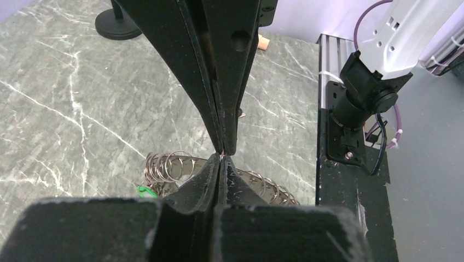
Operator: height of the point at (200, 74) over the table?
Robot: 27.0 cm.
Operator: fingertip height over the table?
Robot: 21.2 cm.
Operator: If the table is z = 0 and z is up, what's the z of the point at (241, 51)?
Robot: 28.5 cm.
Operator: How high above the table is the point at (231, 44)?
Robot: 28.8 cm.
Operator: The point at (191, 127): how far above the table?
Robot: 0.0 cm.
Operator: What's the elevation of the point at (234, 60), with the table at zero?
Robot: 28.0 cm.
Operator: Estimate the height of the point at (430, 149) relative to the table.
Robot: 0.0 cm.
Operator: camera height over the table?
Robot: 34.5 cm.
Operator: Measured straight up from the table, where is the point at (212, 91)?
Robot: 26.1 cm.
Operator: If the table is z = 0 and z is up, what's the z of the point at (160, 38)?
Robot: 28.7 cm.
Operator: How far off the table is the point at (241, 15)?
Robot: 30.0 cm.
